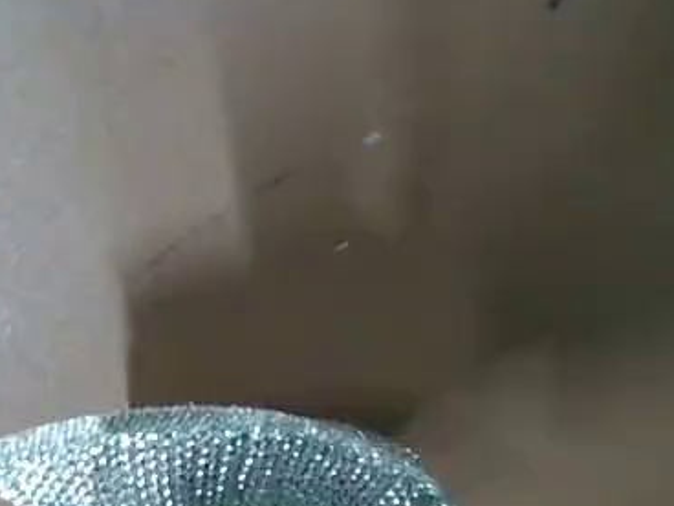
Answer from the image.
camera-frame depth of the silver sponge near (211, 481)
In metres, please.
Maybe 0.125 metres.
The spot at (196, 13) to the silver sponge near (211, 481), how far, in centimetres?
8.0 centimetres
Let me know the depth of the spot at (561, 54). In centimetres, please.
Looks like 12.1 centimetres.
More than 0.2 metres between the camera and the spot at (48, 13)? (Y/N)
N.
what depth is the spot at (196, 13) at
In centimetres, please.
The depth is 11.4 centimetres.
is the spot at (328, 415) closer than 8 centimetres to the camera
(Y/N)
N.
